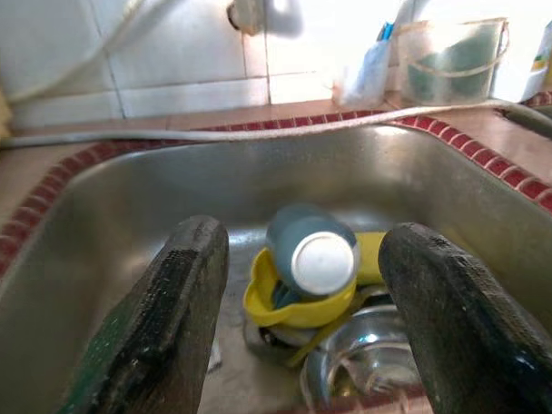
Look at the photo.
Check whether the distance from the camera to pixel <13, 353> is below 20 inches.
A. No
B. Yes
B

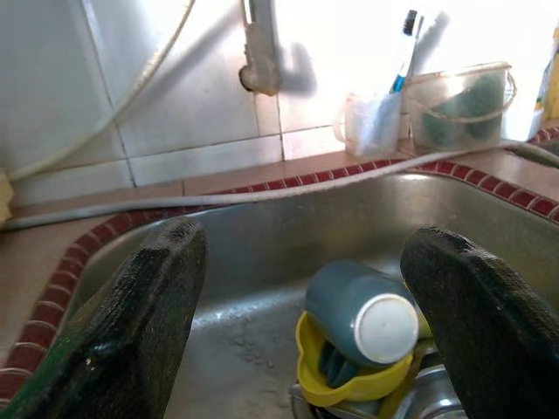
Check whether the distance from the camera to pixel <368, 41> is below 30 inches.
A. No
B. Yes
B

